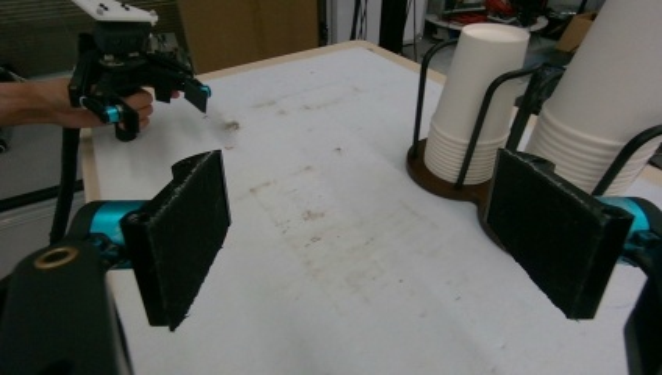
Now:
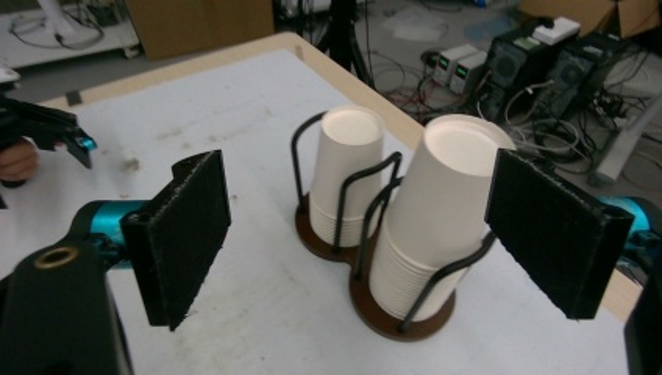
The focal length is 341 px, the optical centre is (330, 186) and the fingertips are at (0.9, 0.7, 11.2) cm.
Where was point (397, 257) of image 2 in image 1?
[569, 140]
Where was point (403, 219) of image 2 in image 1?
[577, 94]
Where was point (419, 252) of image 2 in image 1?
[602, 126]
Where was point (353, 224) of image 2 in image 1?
[487, 149]
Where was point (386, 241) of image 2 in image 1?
[552, 127]
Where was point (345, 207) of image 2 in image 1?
[484, 124]
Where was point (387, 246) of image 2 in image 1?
[555, 132]
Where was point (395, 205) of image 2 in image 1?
[566, 82]
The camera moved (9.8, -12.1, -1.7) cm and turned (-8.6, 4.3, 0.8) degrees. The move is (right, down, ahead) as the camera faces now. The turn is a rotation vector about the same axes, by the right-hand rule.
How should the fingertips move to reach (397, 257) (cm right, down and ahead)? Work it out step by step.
Match in image 1: (569, 140)
Lens distortion: small
Without the rotation = (569, 140) rotated by (8.6, -4.3, -0.8) degrees = (538, 87)
Disparity in y = 87 - 257 = -170 px
Pixels from centre = 87 - 186 = -99 px
Depth = (focal length × move down - pixels from centre × move ahead) / disparity = (341 × (-12.1) - (-99) × (-1.7)) / (-170) = (-4126.1 - 168.3) / (-170) = -4294.4 / (-170) = 25.3 cm
Right of the camera = (x - centre x) × depth / focal length = (397 - 330) × 25.3 / 341 = 5.0 cm
Down from the camera = (y - centre y) × depth / focal length = (257 - 186) × 25.3 / 341 = 5.3 cm
From the fingertips = (right, down, depth) - fingertips = (5.0, 5.3, 25.3) - (0.9, 0.7, 11.2) = (4.1, 4.6, 14.1) cm
Between the fingers? no
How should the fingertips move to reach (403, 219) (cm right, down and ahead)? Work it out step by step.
Match in image 1: (577, 94)
Lens distortion: small
Without the rotation = (577, 94) rotated by (8.6, -4.3, -0.8) degrees = (550, 39)
Disparity in y = 39 - 219 = -180 px
Pixels from centre = 39 - 186 = -147 px
Depth = (focal length × move down - pixels from centre × move ahead) / disparity = (341 × (-12.1) - (-147) × (-1.7)) / (-180) = (-4126.1 - 249.9) / (-180) = -4376 / (-180) = 24.3 cm
Right of the camera = (x - centre x) × depth / focal length = (403 - 330) × 24.3 / 341 = 5.2 cm
Down from the camera = (y - centre y) × depth / focal length = (219 - 186) × 24.3 / 341 = 2.4 cm
From the fingertips = (right, down, depth) - fingertips = (5.2, 2.4, 24.3) - (0.9, 0.7, 11.2) = (4.3, 1.7, 13.1) cm
Between the fingers? no
